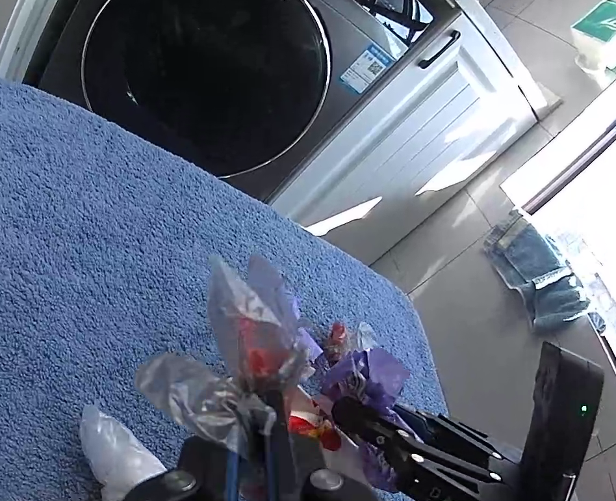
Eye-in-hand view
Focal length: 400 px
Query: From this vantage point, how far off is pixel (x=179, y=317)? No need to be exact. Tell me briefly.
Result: Roughly 10 inches.
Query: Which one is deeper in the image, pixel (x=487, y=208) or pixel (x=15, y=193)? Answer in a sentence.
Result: Pixel (x=487, y=208) sits farther back.
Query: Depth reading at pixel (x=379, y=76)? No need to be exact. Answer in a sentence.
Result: It's about 31 inches away.
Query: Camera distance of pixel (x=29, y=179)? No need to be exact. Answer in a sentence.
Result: I'd estimate 9 inches.
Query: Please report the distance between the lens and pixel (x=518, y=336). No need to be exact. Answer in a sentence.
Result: The depth is 31 inches.
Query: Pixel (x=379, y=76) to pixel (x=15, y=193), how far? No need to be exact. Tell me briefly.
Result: Close to 29 inches.
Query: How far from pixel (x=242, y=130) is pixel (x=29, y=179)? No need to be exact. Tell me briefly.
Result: About 24 inches apart.
